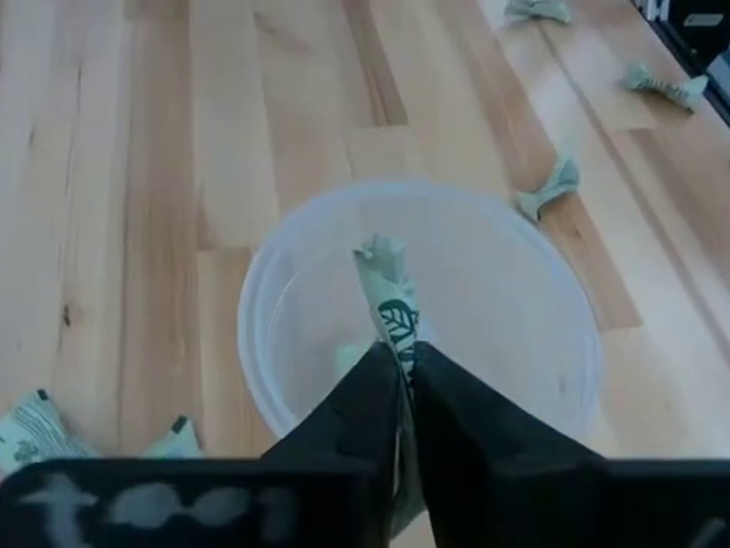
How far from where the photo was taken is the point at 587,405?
5.39 inches

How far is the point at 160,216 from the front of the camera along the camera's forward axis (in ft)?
0.83

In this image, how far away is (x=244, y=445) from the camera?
0.20 metres

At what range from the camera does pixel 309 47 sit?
0.34 meters

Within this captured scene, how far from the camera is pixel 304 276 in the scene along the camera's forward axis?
6.52 inches

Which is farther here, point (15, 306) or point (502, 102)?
point (502, 102)

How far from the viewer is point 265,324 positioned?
14.2cm

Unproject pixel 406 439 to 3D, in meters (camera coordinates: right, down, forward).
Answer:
(0.008, 0.032, 0.094)

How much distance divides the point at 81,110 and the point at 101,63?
0.04m

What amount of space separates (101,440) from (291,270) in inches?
4.49

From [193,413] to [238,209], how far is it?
0.11 m

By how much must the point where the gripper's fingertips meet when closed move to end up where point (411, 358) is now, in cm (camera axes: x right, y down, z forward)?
(0.0, -0.4, -1.3)

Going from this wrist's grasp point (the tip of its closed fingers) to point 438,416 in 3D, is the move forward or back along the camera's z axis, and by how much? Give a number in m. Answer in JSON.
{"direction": "back", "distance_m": 0.032}

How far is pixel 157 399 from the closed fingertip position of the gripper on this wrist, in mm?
141

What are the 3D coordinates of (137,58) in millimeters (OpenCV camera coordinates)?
(-147, -139, 315)

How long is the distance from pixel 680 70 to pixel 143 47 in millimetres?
391

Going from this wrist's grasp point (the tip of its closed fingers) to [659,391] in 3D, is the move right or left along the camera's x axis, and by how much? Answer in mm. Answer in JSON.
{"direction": "right", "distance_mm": 132}

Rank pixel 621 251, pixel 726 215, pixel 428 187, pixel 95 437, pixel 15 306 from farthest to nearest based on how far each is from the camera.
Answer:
pixel 726 215 > pixel 621 251 > pixel 15 306 > pixel 95 437 > pixel 428 187

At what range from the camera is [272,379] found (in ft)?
0.43

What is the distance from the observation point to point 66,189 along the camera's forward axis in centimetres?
25.6

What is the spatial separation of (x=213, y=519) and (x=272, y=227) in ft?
0.76

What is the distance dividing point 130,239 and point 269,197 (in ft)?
0.24

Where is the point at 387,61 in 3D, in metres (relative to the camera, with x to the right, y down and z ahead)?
(0.015, -0.147, 0.342)

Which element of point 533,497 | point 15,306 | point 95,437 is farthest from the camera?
point 15,306

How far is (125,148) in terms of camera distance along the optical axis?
276 millimetres

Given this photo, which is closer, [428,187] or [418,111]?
[428,187]

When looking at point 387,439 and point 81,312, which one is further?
point 81,312
